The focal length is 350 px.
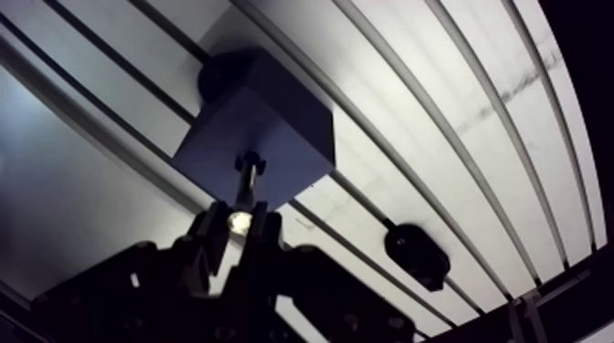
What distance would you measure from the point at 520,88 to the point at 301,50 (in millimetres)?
180

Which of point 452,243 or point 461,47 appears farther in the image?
point 452,243

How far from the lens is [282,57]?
23.8 cm

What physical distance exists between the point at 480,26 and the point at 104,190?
0.364m

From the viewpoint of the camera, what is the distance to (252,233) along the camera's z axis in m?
0.140

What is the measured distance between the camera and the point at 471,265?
1.245 feet

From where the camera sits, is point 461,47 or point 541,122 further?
point 541,122

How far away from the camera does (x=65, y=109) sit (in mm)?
266

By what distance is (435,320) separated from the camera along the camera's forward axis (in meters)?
0.468

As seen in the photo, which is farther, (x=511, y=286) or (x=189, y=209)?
(x=511, y=286)

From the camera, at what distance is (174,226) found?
0.342 meters

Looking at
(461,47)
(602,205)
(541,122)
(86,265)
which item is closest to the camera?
(461,47)

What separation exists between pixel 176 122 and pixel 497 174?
0.292 m

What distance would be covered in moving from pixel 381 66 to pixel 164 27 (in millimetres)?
163

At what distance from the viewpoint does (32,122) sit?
0.261 m

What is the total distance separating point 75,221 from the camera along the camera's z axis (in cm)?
34.6

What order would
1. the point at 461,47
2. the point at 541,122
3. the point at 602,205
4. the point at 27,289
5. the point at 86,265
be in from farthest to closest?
the point at 27,289
the point at 86,265
the point at 602,205
the point at 541,122
the point at 461,47

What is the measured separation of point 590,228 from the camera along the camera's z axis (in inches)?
13.78

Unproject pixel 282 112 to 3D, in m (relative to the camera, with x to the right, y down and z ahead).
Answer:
(-0.012, -0.039, 0.196)

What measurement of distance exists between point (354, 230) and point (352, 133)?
0.367 ft

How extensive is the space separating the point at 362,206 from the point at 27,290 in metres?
0.619

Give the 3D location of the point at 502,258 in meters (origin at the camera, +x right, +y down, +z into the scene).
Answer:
(0.244, 0.096, 0.373)

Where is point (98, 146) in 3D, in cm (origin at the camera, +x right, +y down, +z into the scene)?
(-18.8, -3.2, 28.0)
